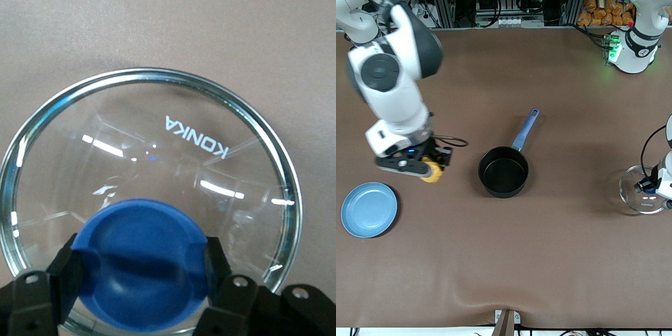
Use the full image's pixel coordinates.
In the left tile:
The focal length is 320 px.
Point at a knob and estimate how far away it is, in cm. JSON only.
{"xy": [140, 263], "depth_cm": 13.4}
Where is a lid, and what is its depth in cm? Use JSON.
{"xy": [145, 150], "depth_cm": 20.4}
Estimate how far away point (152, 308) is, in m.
0.133
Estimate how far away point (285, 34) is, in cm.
21.2
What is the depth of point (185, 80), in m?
0.163
